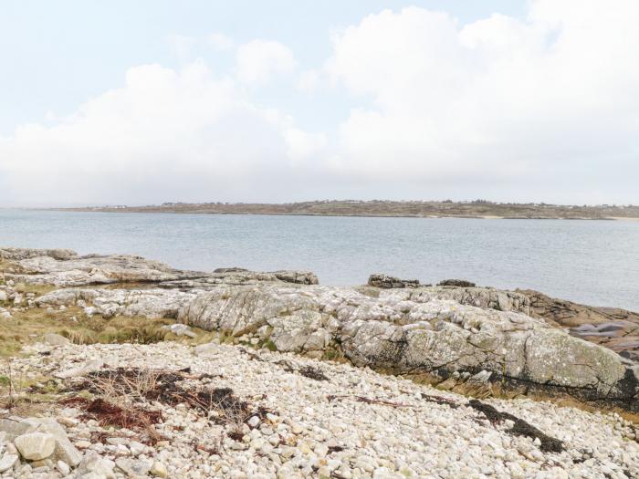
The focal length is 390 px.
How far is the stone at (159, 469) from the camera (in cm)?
611.3
